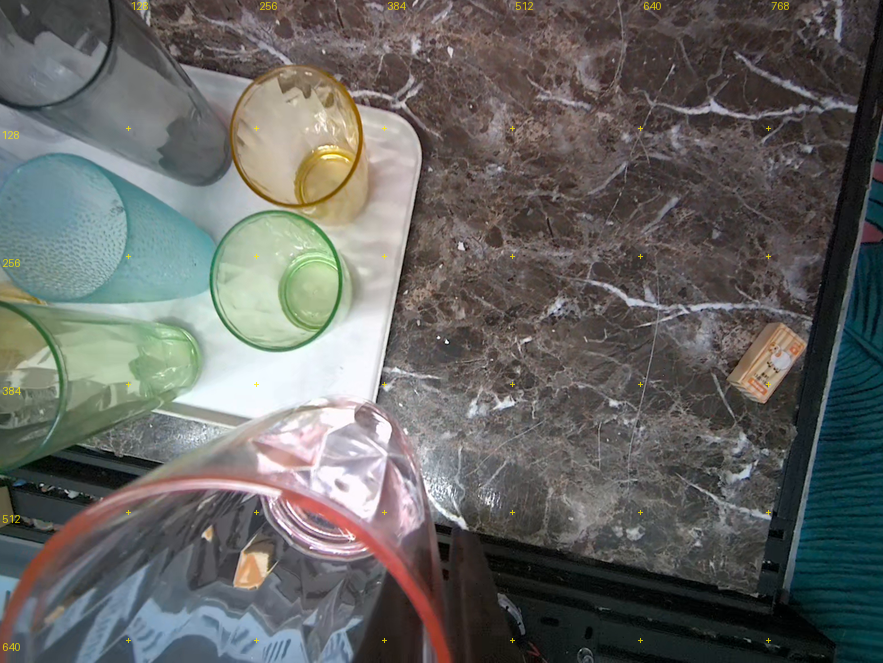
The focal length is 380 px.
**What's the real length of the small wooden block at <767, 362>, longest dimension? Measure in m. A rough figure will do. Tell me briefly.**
It measures roughly 0.07 m.

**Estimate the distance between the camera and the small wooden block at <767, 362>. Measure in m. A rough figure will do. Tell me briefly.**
0.32 m or so.

